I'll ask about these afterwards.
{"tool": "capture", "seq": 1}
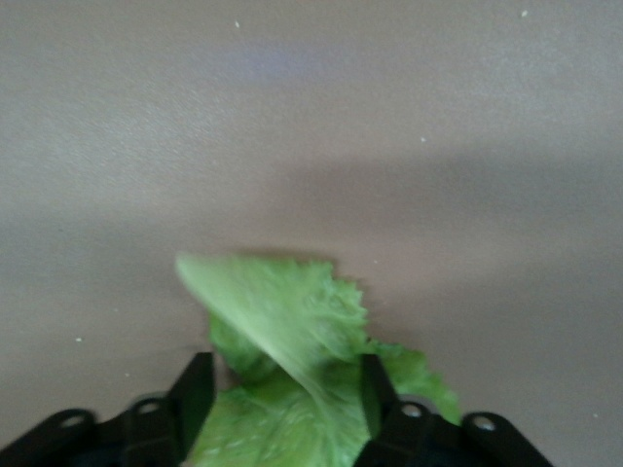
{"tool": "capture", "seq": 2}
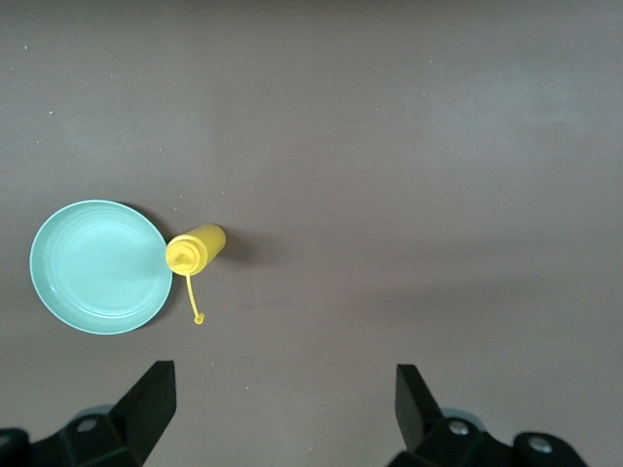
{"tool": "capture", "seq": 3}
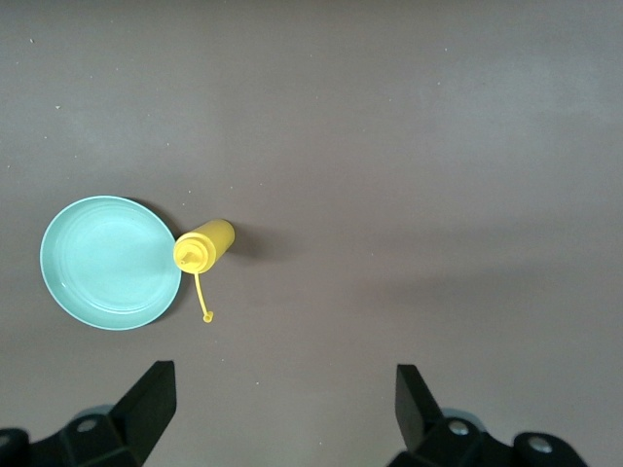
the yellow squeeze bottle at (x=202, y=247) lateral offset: left: 108 mm
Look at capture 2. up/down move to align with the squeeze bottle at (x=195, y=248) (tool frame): up: 15 mm
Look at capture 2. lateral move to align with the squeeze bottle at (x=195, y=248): left: 118 mm
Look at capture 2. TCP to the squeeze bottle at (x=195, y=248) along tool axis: 261 mm
